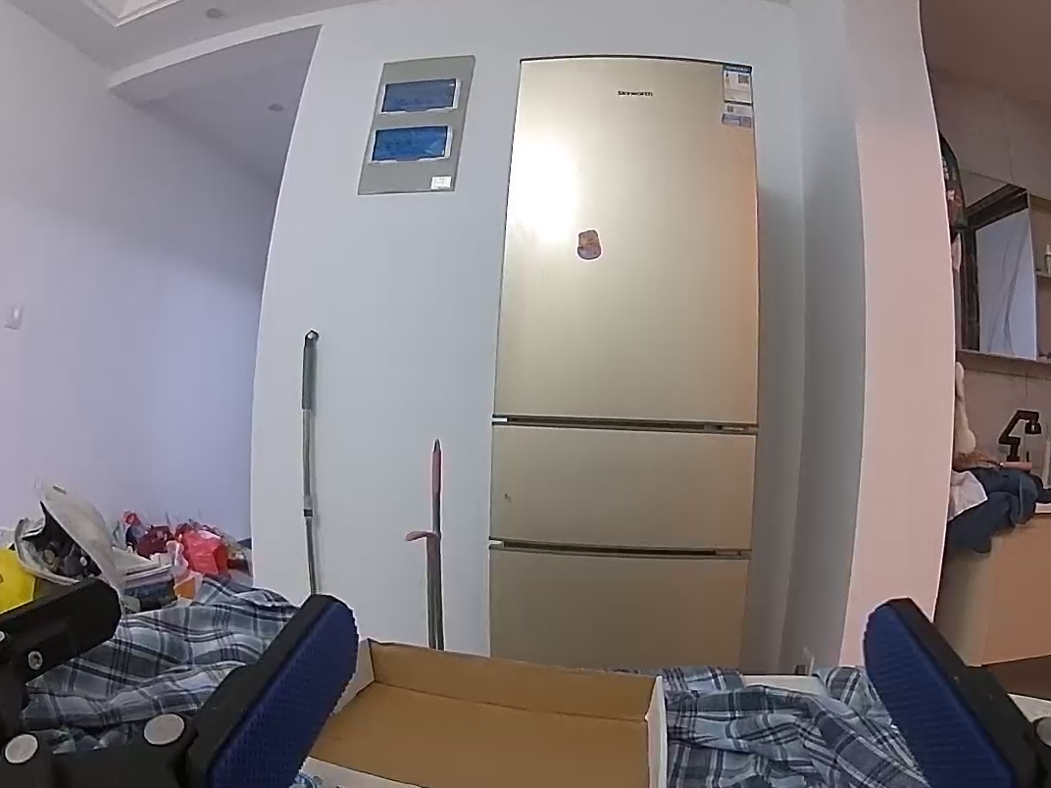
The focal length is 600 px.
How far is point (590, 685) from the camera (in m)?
0.428
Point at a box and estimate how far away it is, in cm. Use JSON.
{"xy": [502, 751], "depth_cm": 36.5}
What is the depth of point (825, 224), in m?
1.500
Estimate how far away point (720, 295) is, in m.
1.164
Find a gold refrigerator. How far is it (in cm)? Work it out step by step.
Position in the image: (627, 295)
Endpoints: (498, 358), (756, 367)
Size in the image = √((756 − 498)² + (367 − 358)²) = 258 px
True size ≈ 51.1 cm
Depth = focal length × true size / size in the image = 600 × 51.1 / 258 = 118.8 cm
